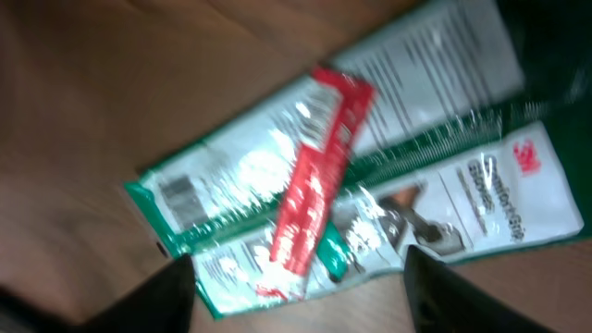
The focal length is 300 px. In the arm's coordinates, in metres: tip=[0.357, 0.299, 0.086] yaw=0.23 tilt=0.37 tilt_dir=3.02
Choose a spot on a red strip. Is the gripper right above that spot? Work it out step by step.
Red strip: pixel (314, 185)
Going straight down, the gripper lands at: (346, 182)
Gap right in the image ≈ -0.018 m
Gap up in the image ≈ -0.004 m
Image right, in the arm's axes = (cos(yaw), sin(yaw)) = (cos(0.23), sin(0.23)) = (0.974, 0.228)
Image up, in the arm's axes = (-sin(yaw), cos(yaw)) = (-0.228, 0.974)
Move = gap right × image right + gap up × image up = -0.018 × (0.974, 0.228) + (-0.004) × (-0.228, 0.974) = (-0.017, -0.008) m
Goal = tip + move = (0.357, 0.299) + (-0.017, -0.008) = (0.340, 0.291) m
Distance to move = √((-0.017)² + (-0.008)²) = 0.019 m
Lined up (within 0.02 m)? 0.019 < 0.02, so yes
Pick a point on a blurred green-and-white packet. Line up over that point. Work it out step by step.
Blurred green-and-white packet: pixel (444, 185)
Going straight down, the gripper lands at: (346, 182)
Gap right in the image ≈ 0.051 m
Gap up in the image ≈ 0.004 m
Image right, in the arm's axes = (cos(yaw), sin(yaw)) = (cos(0.23), sin(0.23)) = (0.974, 0.228)
Image up, in the arm's axes = (-sin(yaw), cos(yaw)) = (-0.228, 0.974)
Move = gap right × image right + gap up × image up = 0.051 × (0.974, 0.228) + 0.004 × (-0.228, 0.974) = (0.049, 0.016) m
Goal = tip + move = (0.357, 0.299) + (0.049, 0.016) = (0.406, 0.315) m
Distance to move = √(0.049² + 0.016²) = 0.052 m
Lined up before the move (within 0.02 m)? 0.052 ≥ 0.02, so no
